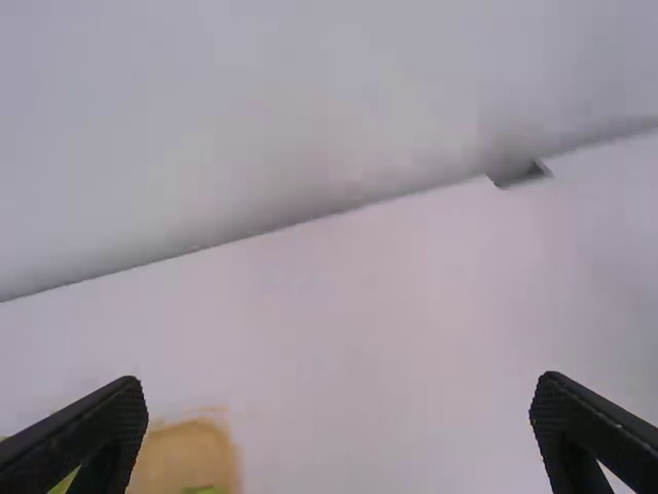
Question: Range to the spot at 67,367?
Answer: ~36.7 centimetres

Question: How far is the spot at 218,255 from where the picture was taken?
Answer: ~43.1 centimetres

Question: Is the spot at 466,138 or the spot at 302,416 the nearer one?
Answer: the spot at 302,416

